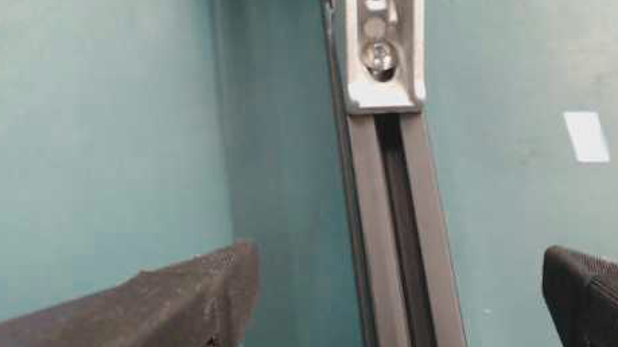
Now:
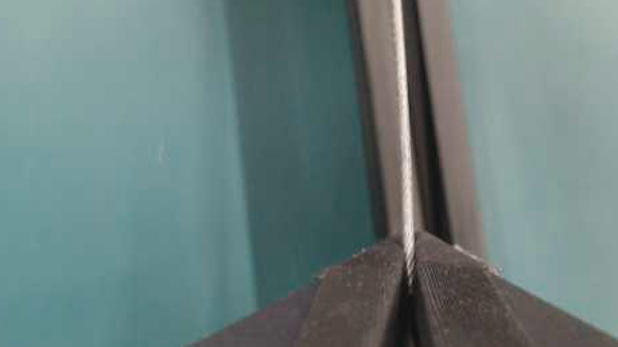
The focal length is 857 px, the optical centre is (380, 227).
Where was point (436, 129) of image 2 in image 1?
[430, 297]
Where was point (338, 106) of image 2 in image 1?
[336, 285]
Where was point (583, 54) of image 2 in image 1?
[563, 239]
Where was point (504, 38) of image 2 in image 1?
[489, 224]
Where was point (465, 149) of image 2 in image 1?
[457, 316]
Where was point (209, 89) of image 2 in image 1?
hidden
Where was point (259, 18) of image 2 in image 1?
[264, 205]
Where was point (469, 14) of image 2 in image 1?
[456, 203]
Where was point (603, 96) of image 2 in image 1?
hidden
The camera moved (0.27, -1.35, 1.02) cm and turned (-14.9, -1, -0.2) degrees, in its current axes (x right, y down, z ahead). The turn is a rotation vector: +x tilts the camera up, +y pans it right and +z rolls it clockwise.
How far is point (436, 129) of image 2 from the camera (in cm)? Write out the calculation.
Match in image 1: (430, 297)
Lens distortion: small
Corrected for the turn = (430, 297) rotated by (14.9, 1, 0.2) degrees = (446, 72)
Parallax in y = 72 - 129 = -57 px
Pixels from centre = 72 - 227 = -155 px
Depth = (focal length * move down - pixels from centre * move ahead) / parallax = (857 * (-1.35) - (-155) * 1.02) / (-57) = (-1156.95 - (-158.1)) / (-57) = -998.85 / (-57) = 17.5 cm
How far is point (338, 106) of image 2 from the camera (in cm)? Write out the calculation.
Match in image 1: (336, 285)
Lens distortion: small
Corrected for the turn = (336, 285) rotated by (14.9, 1, 0.2) degrees = (351, 60)
Parallax in y = 60 - 106 = -46 px
Pixels from centre = 60 - 227 = -167 px
Depth = (focal length * move down - pixels from centre * move ahead) / parallax = (857 * (-1.35) - (-167) * 1.02) / (-46) = (-1156.95 - (-170.34)) / (-46) = -986.61 / (-46) = 21.4 cm
